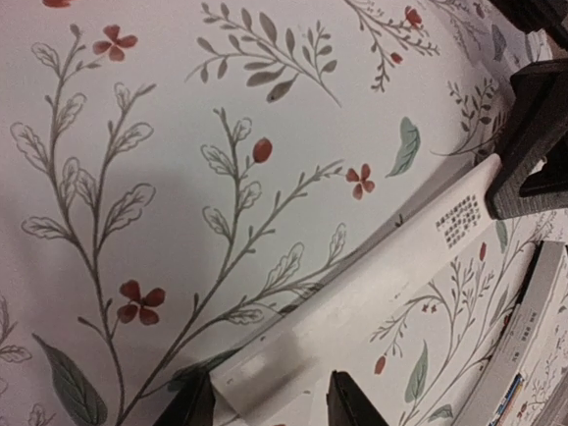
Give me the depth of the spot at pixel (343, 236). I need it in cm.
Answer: Its depth is about 11.4 centimeters.
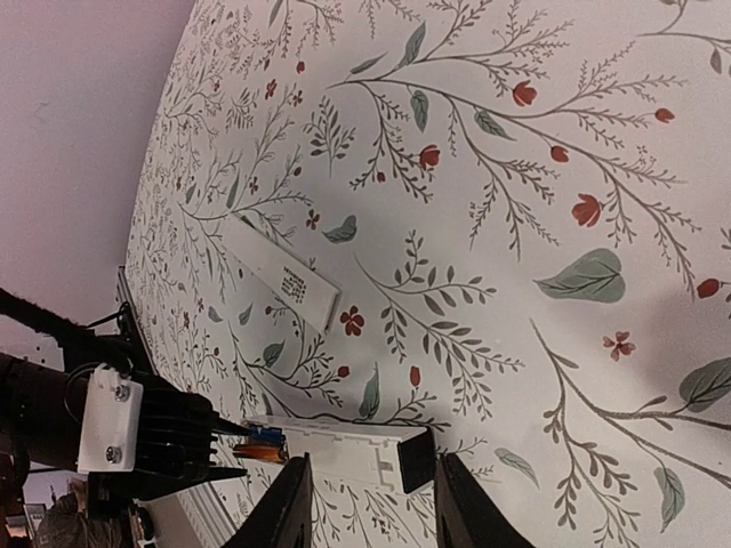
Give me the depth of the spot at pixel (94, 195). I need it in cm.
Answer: Its depth is about 57.9 centimeters.
